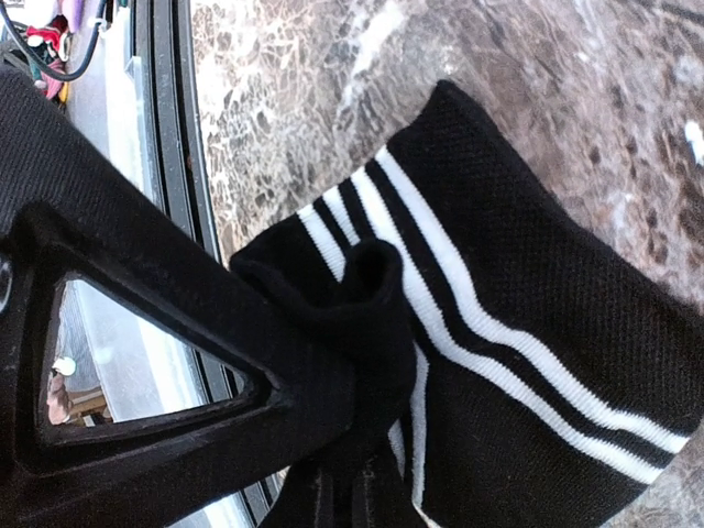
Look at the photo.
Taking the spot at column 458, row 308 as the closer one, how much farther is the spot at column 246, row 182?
4.5 centimetres
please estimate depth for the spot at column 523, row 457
6.2 centimetres
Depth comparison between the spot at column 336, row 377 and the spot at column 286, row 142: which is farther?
the spot at column 286, row 142
